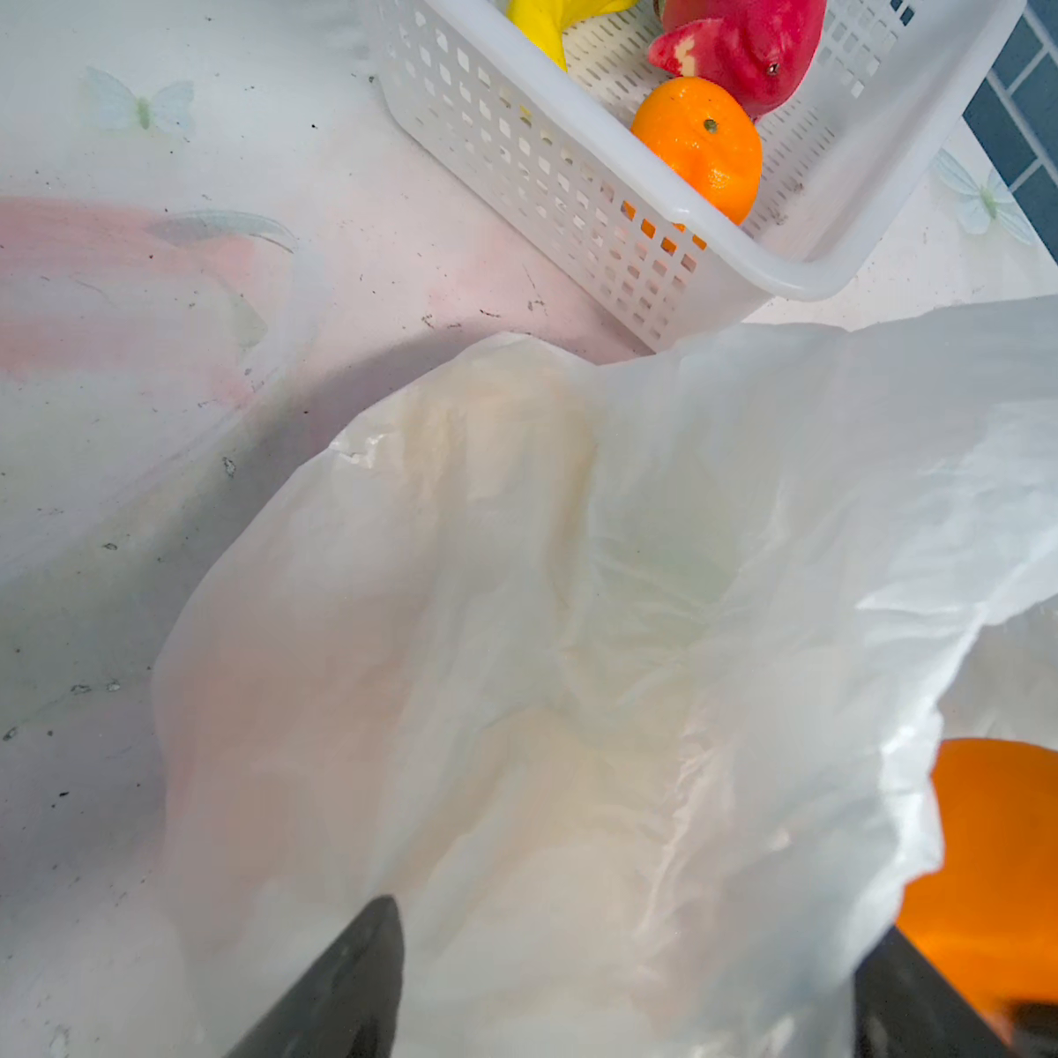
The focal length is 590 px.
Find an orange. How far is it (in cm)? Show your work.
Position in the image: (696, 130)
Opposite edges: (655, 90), (758, 183)
Size in the image = sqrt((758 - 655)^2 + (183 - 90)^2) = 139 px
Actual size ≈ 6.5 cm
Distance = focal length * actual size / size in the image = 590 * 6.5 / 139 = 27.6 cm
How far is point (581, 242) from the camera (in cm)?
27.6
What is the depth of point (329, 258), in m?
0.274
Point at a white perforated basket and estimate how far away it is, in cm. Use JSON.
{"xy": [591, 196], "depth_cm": 24.5}
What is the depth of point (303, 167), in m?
0.282
